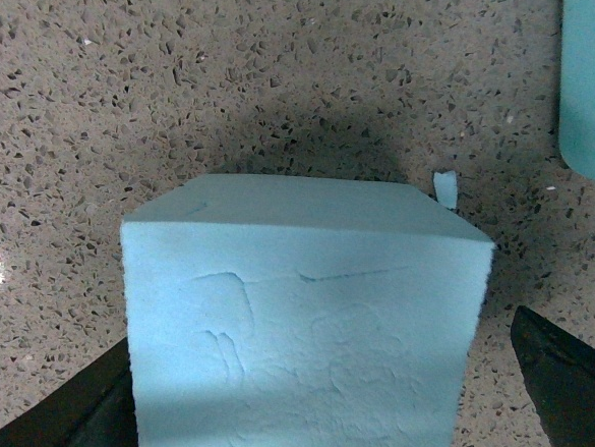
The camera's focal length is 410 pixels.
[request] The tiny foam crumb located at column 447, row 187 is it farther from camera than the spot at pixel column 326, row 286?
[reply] Yep.
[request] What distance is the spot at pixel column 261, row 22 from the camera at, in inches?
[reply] Approximately 4.1 in.
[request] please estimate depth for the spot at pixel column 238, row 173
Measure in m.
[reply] Approximately 0.114 m.
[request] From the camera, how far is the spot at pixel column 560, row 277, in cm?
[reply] Approximately 12.2 cm.
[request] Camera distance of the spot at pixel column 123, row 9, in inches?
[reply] Approximately 4.1 in.
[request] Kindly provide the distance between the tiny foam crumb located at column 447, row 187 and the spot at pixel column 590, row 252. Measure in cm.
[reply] Approximately 5.0 cm.
